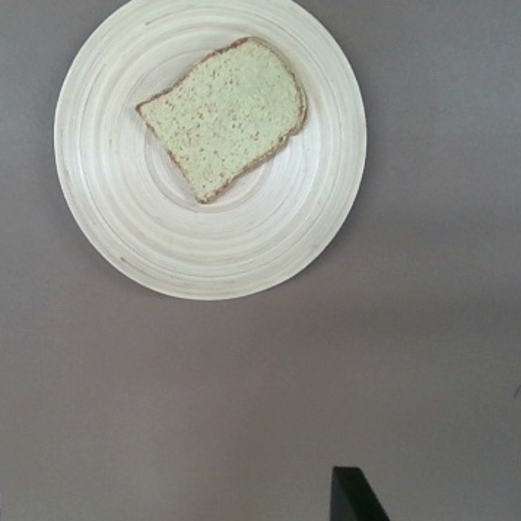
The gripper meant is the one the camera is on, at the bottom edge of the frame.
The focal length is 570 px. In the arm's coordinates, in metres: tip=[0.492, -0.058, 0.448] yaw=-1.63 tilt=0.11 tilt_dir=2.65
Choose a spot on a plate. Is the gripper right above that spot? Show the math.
Plate: pixel (245, 242)
Where the gripper would land: (208, 270)
Gap right in the picture ≈ 0.038 m
Gap up in the picture ≈ 0.027 m
Picture right, in the arm's axes = (cos(yaw), sin(yaw)) = (cos(-1.63), sin(-1.63)) = (-0.059, -0.998)
Picture up, in the arm's axes = (-sin(yaw), cos(yaw)) = (0.998, -0.059)
Move = gap right × picture right + gap up × picture up = 0.038 × (-0.059, -0.998) + 0.027 × (0.998, -0.059) = (0.025, -0.040) m
New position = tip + move = (0.492, -0.058) + (0.025, -0.040) = (0.517, -0.098) m
Distance to move = √(0.025² + (-0.040)²) = 0.047 m
Lined up (within 0.02 m)? 0.047 ≥ 0.02, so no
